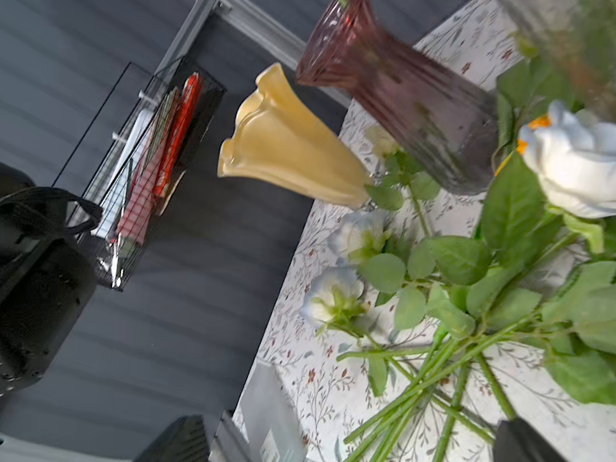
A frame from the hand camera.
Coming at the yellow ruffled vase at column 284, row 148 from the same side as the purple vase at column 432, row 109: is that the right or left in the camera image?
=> right
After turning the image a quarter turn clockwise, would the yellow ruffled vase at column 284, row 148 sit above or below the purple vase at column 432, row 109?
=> above
